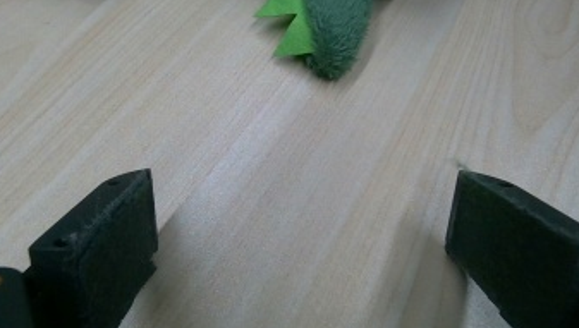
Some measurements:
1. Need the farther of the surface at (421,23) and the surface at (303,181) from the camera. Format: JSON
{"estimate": "surface at (421,23)"}
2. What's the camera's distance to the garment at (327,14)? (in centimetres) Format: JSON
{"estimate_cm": 12.7}
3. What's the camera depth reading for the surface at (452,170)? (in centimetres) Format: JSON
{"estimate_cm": 11.7}
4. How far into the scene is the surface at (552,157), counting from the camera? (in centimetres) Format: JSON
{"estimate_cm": 12.1}
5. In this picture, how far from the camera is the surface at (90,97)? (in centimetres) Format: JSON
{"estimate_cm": 12.4}
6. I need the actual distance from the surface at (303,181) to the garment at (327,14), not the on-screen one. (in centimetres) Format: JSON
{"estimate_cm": 5.8}
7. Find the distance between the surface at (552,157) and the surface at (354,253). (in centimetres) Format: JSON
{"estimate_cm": 7.2}
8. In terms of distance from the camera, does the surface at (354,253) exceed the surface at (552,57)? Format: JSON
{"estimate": false}
